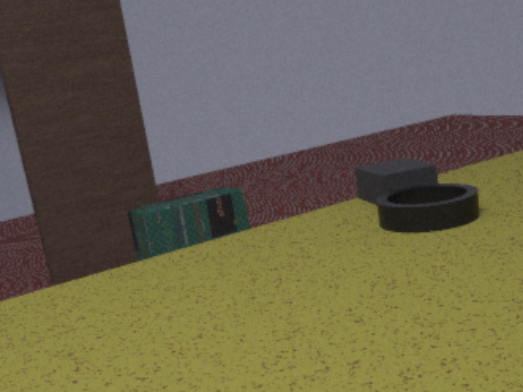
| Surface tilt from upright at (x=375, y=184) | 1 degree |
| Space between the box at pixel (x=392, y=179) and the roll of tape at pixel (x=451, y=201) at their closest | 2.8 centimetres |
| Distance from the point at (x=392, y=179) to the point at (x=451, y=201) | 12.1 centimetres |
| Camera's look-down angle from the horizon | 11 degrees |
